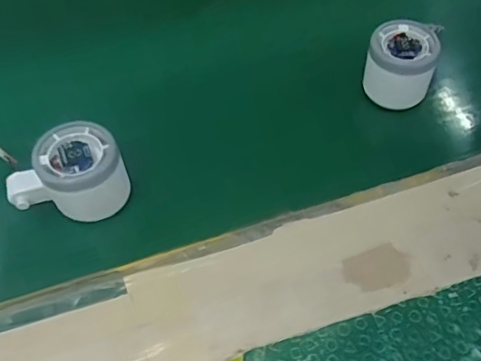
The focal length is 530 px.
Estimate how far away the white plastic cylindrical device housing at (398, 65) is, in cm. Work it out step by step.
Endpoints: (408, 19), (392, 110)
True span ≈ 8.2 cm
Span in the image = √((408 - 392)² + (110 - 19)²) = 92 px
Distance from the camera = focal length × true span / span in the image = 530 × 8.2 / 92 = 47.2 cm
